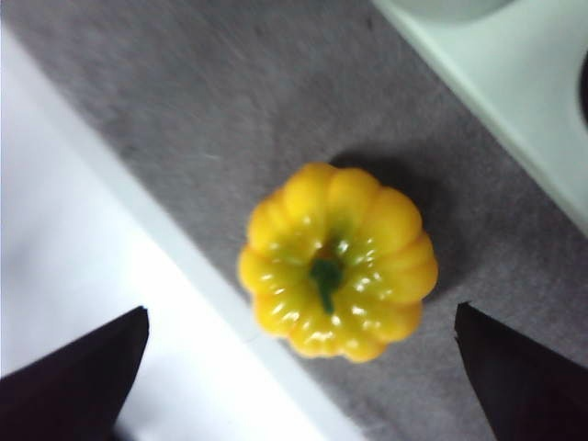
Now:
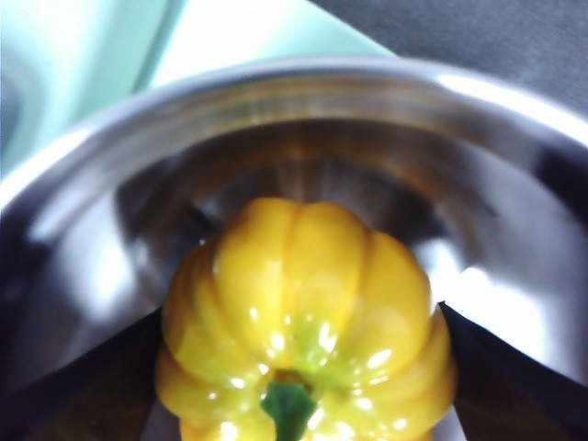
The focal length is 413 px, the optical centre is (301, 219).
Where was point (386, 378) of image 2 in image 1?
moved
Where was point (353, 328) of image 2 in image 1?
moved
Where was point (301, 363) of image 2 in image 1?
moved
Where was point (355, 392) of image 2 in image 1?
moved
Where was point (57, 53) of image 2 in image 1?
out of view
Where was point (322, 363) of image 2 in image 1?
moved
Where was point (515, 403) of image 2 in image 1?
on the gripper
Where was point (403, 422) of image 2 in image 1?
moved
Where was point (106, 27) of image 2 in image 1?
out of view
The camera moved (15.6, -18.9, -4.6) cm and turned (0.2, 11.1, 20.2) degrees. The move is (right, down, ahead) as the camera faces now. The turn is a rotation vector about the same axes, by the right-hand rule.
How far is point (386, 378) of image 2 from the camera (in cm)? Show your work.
Same point in image 1: it moved, so can't triangulate
Depth ≈ 9.0 cm
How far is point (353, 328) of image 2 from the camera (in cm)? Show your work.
Same point in image 1: it moved, so can't triangulate
Depth ≈ 9.0 cm
